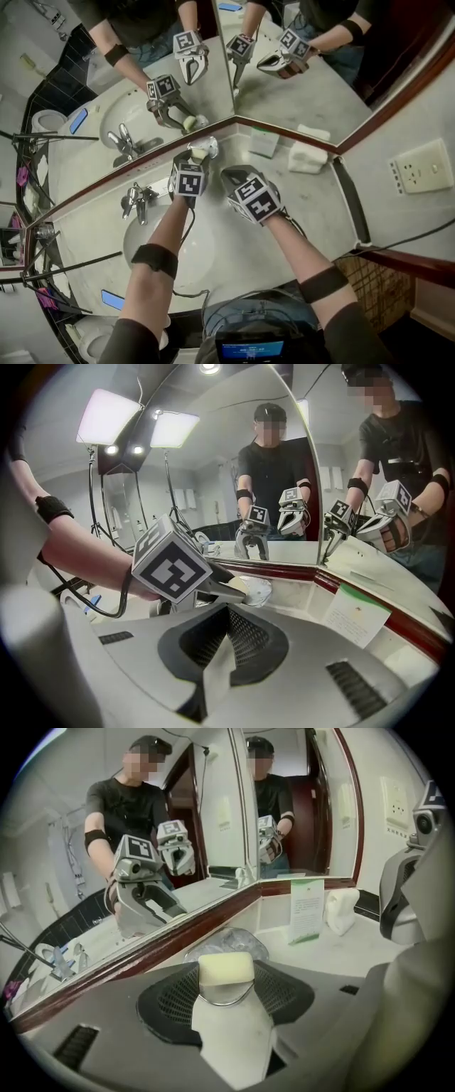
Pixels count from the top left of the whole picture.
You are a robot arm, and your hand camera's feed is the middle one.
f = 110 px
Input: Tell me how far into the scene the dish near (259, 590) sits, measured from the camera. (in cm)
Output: 23.0 centimeters.
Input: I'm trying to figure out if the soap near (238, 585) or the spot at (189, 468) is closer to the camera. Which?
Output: The soap near (238, 585).
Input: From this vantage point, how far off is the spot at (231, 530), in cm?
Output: 210.9 centimeters.
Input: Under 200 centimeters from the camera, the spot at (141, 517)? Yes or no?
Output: Yes.
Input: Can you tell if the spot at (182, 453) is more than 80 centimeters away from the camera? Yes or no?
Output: Yes.
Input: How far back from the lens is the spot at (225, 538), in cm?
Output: 214.0 centimeters.
